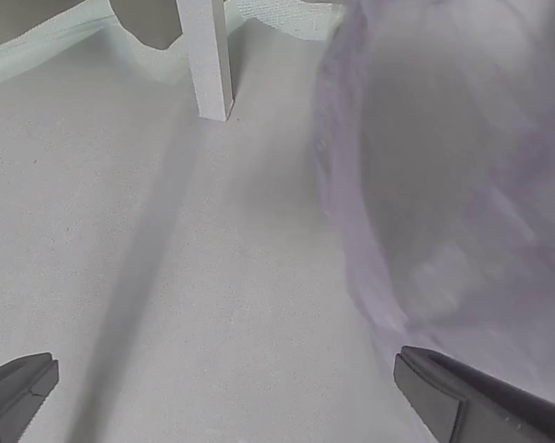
**Question:** Hey, which is nearer the camera, pixel 328,184 or pixel 84,60?
1: pixel 84,60 2: pixel 328,184
**Answer:** 2

**Question:** What depth would a depth sensor at the camera report for pixel 371,409?
1: 38 cm 2: 97 cm 3: 60 cm 4: 23 cm
**Answer:** 4

**Question:** Depth of pixel 104,133 from the viewer?
1: 31 cm 2: 53 cm
**Answer:** 1

